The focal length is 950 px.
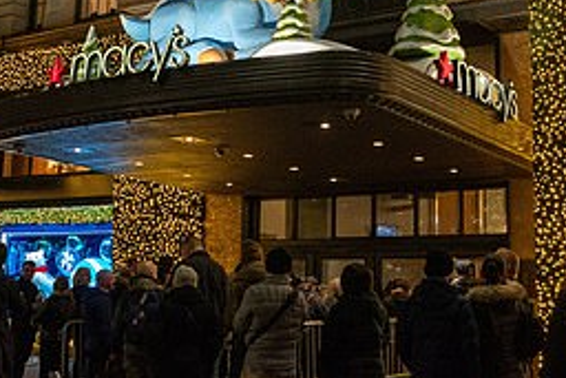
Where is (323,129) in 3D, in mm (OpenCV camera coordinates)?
(555, -810, 12776)

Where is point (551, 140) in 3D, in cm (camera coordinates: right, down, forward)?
(421, -77, 1477)

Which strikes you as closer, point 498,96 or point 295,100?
point 295,100

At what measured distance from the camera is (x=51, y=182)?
2165cm

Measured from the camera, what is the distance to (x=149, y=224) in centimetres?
1961

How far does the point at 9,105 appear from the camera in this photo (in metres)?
14.0

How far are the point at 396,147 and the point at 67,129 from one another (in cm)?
477

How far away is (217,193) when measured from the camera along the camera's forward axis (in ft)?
63.7

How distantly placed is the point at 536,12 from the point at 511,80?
5.26ft

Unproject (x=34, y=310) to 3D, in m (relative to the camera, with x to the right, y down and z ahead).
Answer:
(-3.57, 1.73, 13.99)

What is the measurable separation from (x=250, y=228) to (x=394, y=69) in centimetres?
865

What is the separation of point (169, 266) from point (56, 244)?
10933mm

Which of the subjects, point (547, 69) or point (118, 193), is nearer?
point (547, 69)

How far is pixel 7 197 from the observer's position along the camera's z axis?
22071 mm

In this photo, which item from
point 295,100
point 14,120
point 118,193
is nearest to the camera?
point 295,100

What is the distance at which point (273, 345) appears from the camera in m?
8.13

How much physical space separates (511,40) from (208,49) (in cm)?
576

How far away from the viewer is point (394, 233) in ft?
56.6

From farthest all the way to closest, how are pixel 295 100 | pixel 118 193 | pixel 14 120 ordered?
pixel 118 193
pixel 14 120
pixel 295 100

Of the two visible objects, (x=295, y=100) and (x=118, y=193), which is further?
(x=118, y=193)

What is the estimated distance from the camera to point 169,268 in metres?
11.8

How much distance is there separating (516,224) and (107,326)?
7425 millimetres

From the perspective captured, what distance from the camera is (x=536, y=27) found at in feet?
49.6
